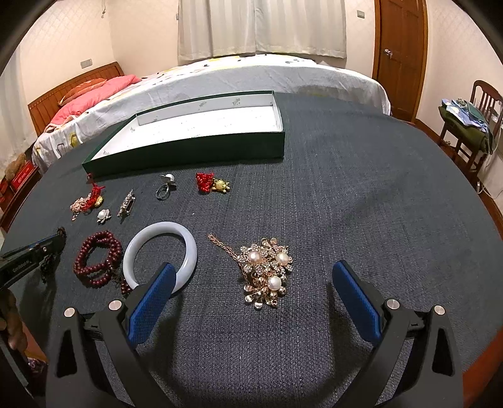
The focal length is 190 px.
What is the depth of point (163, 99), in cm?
54.0
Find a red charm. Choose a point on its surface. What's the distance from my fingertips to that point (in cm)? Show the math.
Where the fingertips would meet: pixel (255, 263), depth ≈ 12.9 cm
Red charm: pixel (205, 180), depth ≈ 19.0 cm
Forward = object depth - fingertip depth = 19.0 - 12.9 = 6.1 cm
Right of the fingertips ≈ -5.1 cm
Down from the fingertips ≈ -6.7 cm
Distance = √(forward² + right² + down²) = √(6.1² + (-5.1)² + (-6.7)²) = 10.4 cm
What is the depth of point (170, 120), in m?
0.361
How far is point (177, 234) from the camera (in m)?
0.159
